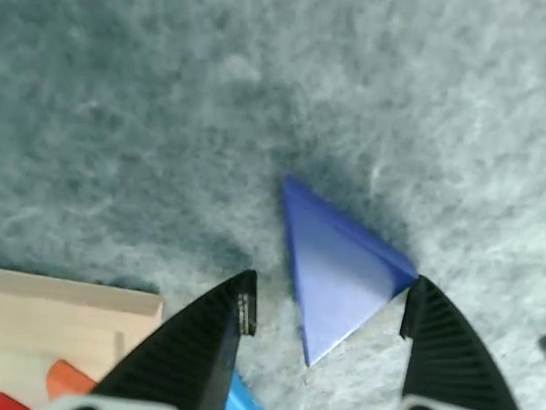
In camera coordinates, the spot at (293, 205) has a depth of 10.3 cm.
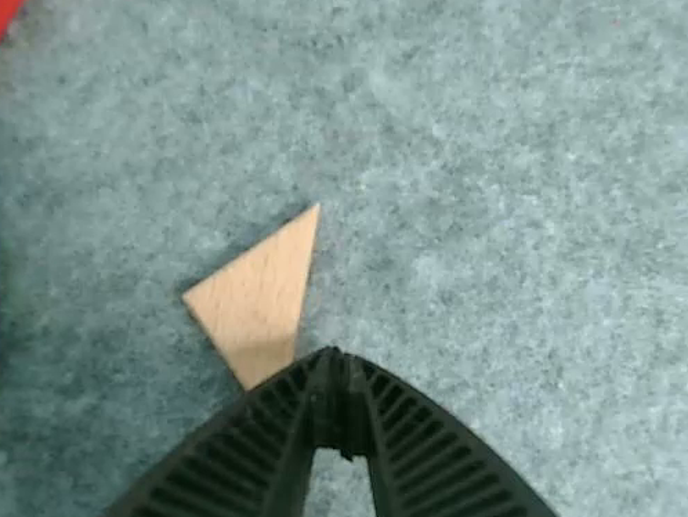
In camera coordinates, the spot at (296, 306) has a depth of 13.0 cm.
